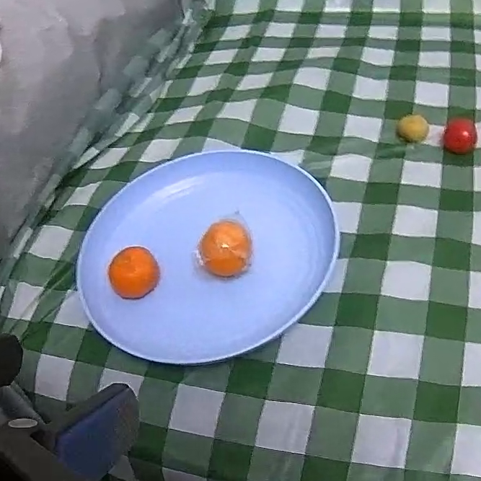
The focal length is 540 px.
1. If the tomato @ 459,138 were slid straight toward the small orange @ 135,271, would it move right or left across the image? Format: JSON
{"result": "left"}
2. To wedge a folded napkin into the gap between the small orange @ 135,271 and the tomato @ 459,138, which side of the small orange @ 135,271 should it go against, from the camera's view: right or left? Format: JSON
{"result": "right"}
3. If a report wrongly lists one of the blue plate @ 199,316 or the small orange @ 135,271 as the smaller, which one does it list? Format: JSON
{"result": "the blue plate"}
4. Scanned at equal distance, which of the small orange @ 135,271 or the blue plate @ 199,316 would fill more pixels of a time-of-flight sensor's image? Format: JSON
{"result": "the blue plate"}
